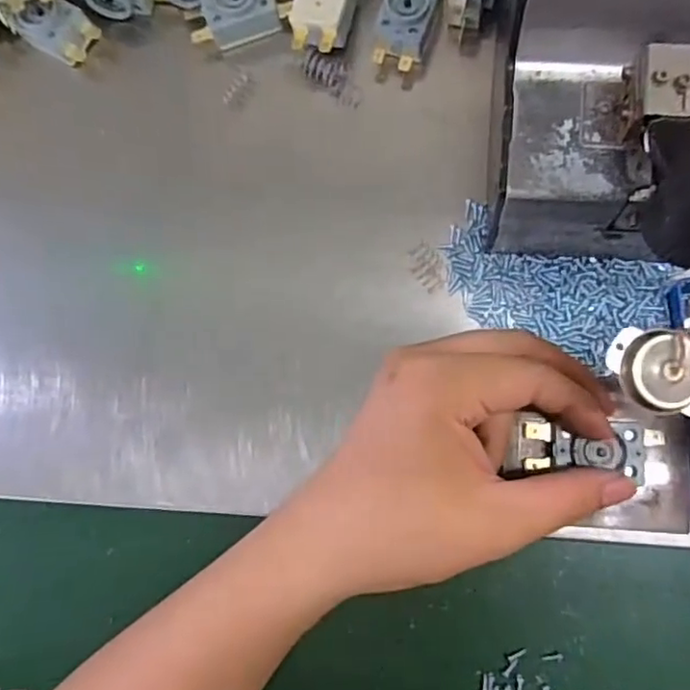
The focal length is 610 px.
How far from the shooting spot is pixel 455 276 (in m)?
0.301

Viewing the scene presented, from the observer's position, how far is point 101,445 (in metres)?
0.319

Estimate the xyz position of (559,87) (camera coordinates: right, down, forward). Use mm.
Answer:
(82, -98, 226)

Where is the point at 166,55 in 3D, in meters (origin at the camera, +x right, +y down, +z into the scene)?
(-0.101, -0.167, 0.362)

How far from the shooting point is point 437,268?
0.304 m

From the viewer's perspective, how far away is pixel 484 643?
296 millimetres

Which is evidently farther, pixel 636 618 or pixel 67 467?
pixel 67 467

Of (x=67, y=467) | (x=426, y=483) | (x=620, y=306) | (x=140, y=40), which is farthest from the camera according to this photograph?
(x=140, y=40)

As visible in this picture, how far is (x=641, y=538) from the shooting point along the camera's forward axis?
0.271 meters

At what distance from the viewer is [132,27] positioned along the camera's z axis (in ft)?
1.194

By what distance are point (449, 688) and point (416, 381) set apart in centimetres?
17.7

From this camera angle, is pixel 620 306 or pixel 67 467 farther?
pixel 67 467

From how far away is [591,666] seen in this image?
287mm

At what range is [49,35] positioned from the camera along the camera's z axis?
0.342 meters

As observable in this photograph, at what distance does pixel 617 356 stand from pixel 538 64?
0.118m

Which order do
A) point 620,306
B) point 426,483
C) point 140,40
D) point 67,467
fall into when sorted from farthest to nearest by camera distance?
1. point 140,40
2. point 67,467
3. point 620,306
4. point 426,483

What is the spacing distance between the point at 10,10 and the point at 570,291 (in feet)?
1.061

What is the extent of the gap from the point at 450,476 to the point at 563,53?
6.45 inches

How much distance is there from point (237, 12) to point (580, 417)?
26.9cm

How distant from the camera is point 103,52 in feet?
1.208

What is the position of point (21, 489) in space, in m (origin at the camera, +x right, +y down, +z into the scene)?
(-0.162, 0.073, 0.324)

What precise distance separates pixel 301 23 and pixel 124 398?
212 mm

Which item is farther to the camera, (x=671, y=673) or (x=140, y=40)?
(x=140, y=40)
